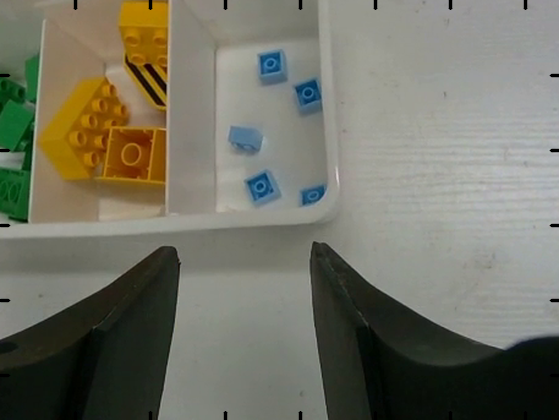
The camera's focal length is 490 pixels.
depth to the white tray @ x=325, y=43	0.20 metres.
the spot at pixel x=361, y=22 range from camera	0.29 metres.
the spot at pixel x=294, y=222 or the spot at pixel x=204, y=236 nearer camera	The spot at pixel x=294, y=222.
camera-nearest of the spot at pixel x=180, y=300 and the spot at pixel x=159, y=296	The spot at pixel x=159, y=296.
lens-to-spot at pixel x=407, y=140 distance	0.28 metres.
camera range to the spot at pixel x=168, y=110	0.24 metres.
